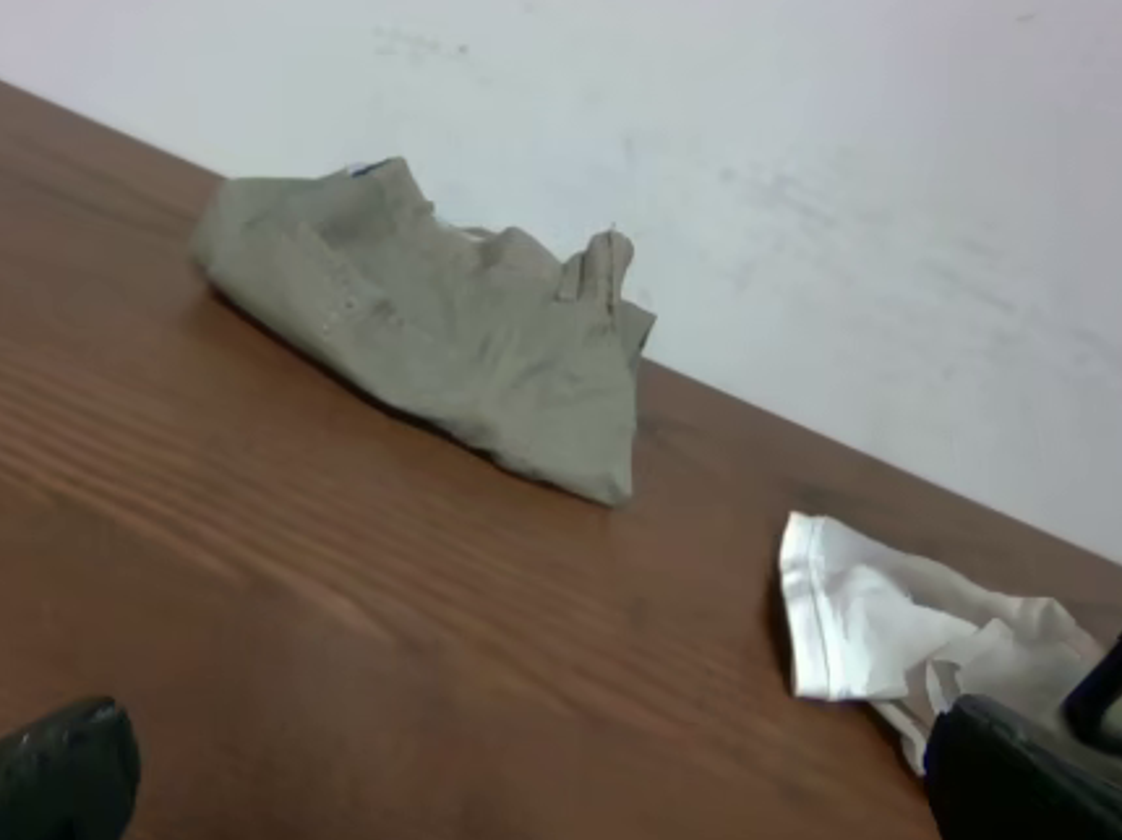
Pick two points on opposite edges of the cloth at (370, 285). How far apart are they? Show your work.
Physical size ≈ 24.9 cm
Endpoints: (200, 228), (632, 375)
Size in pixels = √((632 - 200)² + (375 - 228)²) = 456 px
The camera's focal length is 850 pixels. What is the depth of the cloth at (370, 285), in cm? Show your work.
Depth = focal length · physical size / size in pixels = 850 · 24.9 / 456 = 46.4 cm
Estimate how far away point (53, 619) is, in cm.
27.9
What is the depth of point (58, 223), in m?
0.479
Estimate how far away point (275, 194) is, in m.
0.459
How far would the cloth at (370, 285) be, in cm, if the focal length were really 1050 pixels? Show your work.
Depth = focal length · physical size / size in pixels = 1050 · 24.9 / 456 = 57.3 cm
